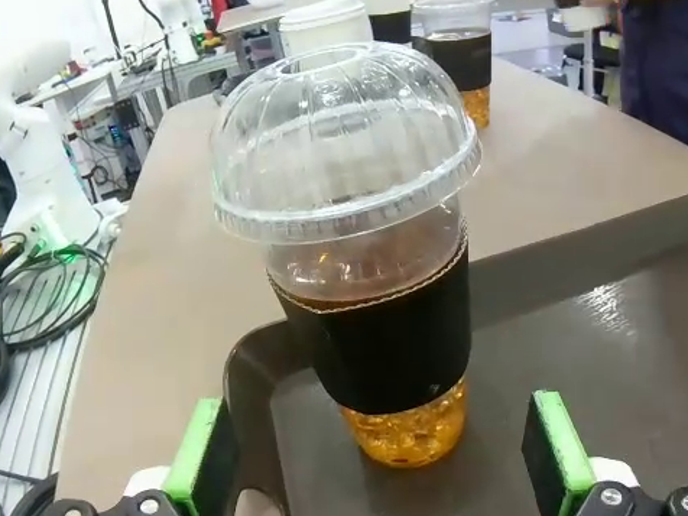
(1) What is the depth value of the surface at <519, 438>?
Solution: Somewhere near 234 mm.
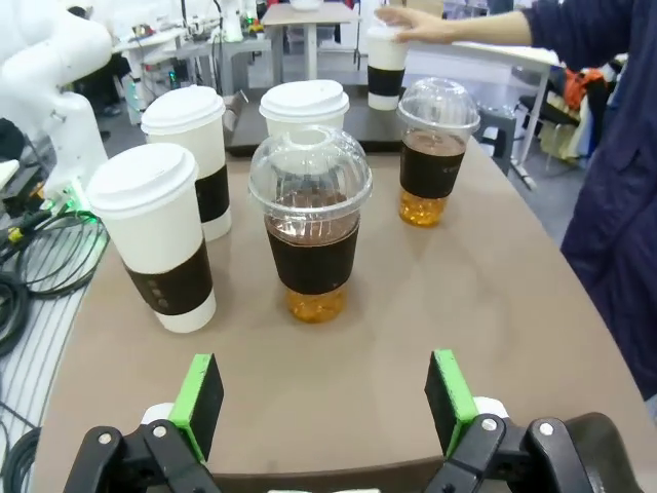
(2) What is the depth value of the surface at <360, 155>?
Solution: Somewhere near 249 mm.
